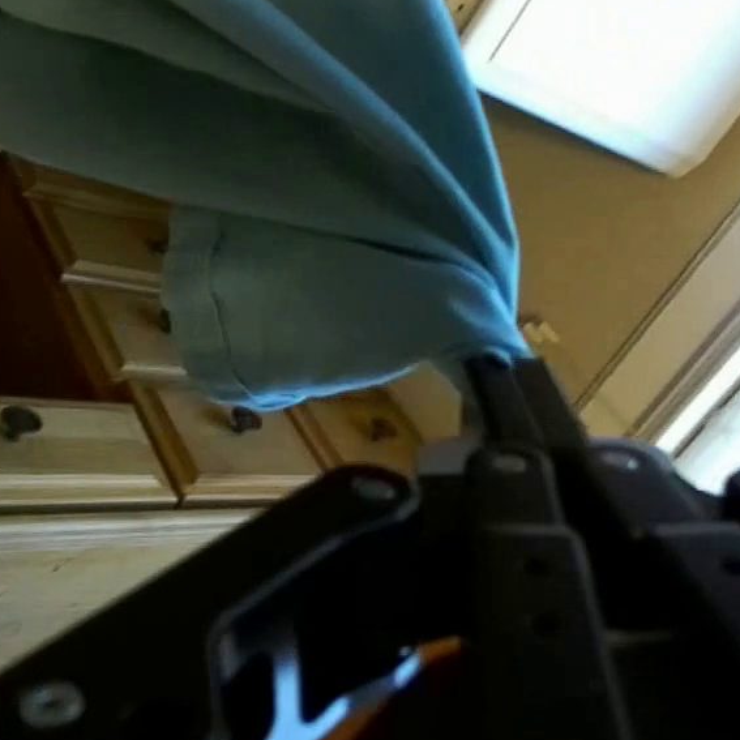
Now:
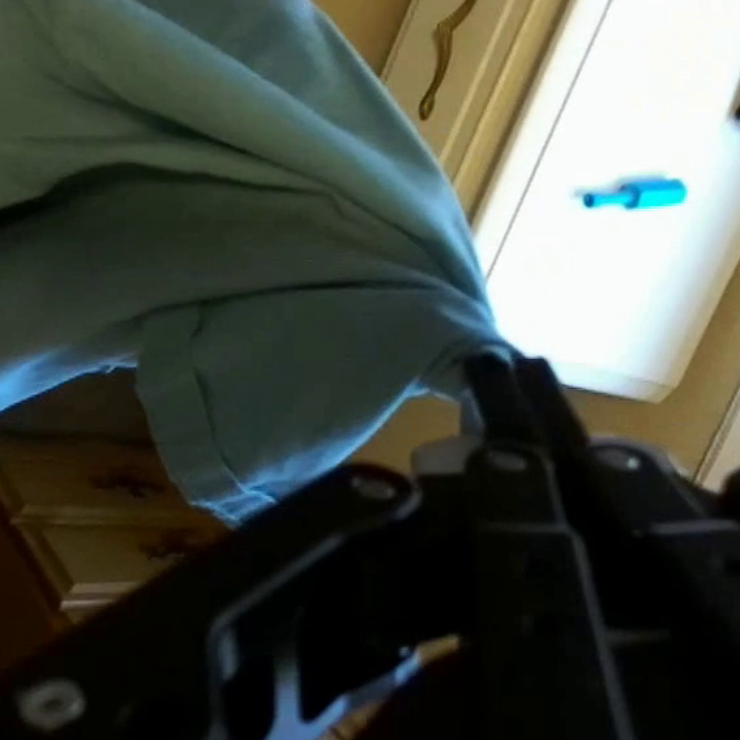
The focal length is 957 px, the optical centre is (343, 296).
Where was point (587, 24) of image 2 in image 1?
out of view
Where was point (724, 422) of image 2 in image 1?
[738, 207]
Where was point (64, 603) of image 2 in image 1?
[66, 274]
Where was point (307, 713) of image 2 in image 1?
on the gripper
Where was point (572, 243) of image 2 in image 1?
out of view
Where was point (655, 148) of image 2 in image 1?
out of view
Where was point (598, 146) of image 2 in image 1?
out of view
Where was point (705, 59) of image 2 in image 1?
out of view
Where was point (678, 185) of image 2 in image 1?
out of view
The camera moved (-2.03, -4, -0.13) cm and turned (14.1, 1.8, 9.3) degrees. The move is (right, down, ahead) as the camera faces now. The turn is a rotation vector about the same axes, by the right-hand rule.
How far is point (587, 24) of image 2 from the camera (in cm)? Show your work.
In image 1: out of view, so can't triangulate
Depth ≈ 68.3 cm
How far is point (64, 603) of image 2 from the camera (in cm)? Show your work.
In image 1: (66, 274)
Lens distortion: small
Corrected for the turn = (66, 274) rotated by (-14.1, -1.8, -9.3) degrees = (44, 563)
Parallax in y = 563 - 603 = -40 px
Pixels from centre = 563 - 296 = 267 px
Depth = (focal length × move down - pixels from centre × move ahead) / parallax = (957 × (-4) - 267 × (-0.13)) / (-40) = (-3828 - (-34.71)) / (-40) = -3793.29 / (-40) = 94.8 cm
